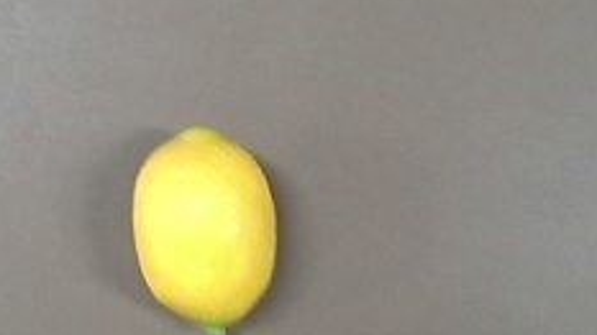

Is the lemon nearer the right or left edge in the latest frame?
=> left
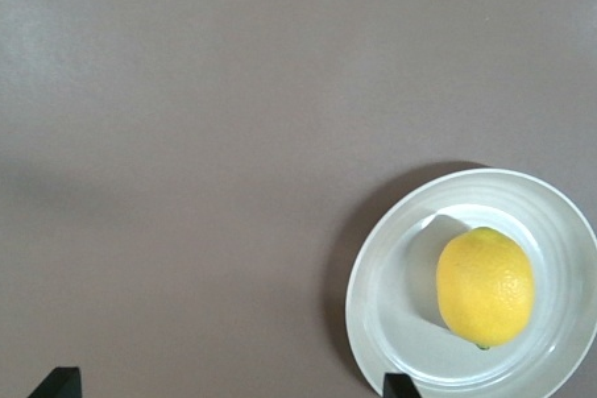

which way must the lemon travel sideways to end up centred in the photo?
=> left
